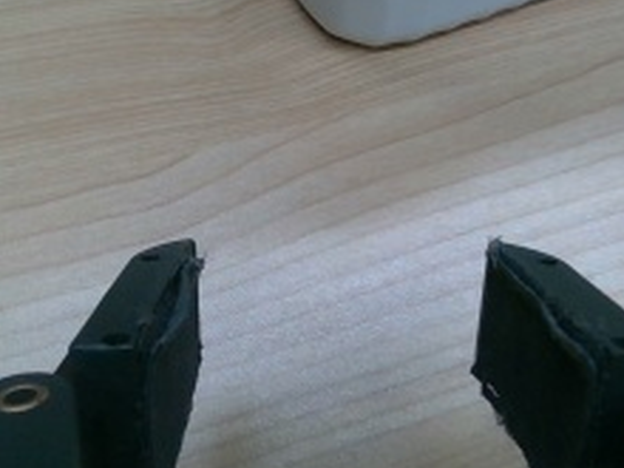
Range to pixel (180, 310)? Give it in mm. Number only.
85
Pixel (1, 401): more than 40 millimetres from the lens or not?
yes
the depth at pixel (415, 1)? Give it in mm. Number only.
160
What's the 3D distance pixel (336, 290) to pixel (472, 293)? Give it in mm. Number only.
30
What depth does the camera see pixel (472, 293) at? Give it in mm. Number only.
136
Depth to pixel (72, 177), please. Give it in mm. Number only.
150
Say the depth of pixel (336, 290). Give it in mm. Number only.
135
